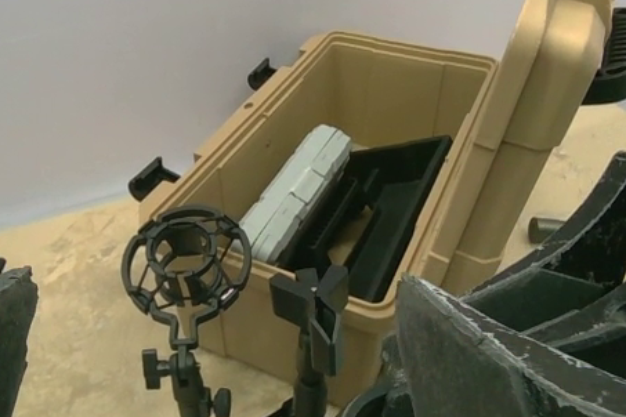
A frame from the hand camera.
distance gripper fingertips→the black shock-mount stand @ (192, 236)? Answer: 30.2 centimeters
